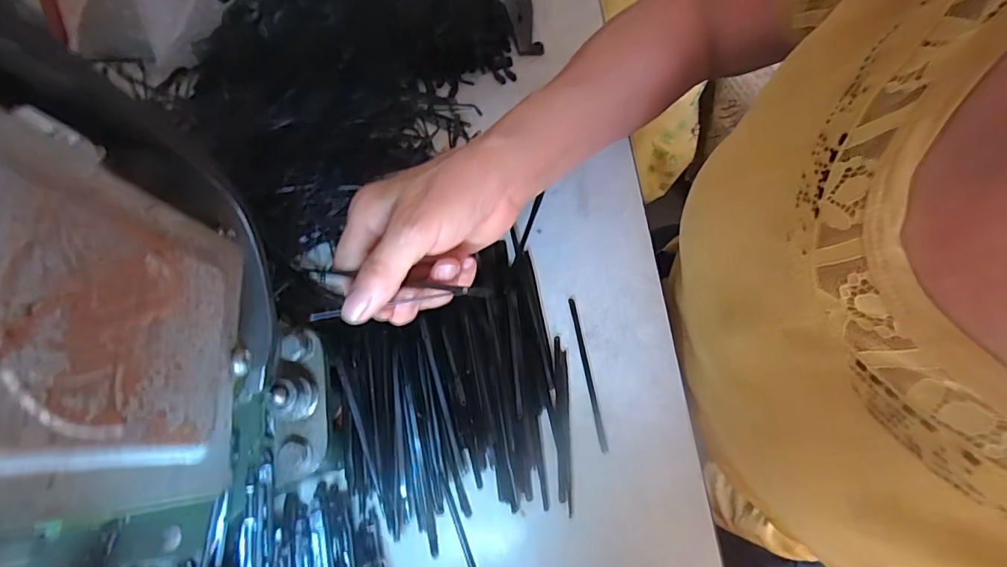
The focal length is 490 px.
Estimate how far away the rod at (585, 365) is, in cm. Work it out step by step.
Opposite edges: (570, 297), (605, 452)
Physical span ≈ 10.4 cm
Apparent span = √((605 − 570)² + (452 − 297)²) = 159 px
Distance = focal length × physical span ÷ apparent span = 490 × 10.4 ÷ 159 = 32.1 cm
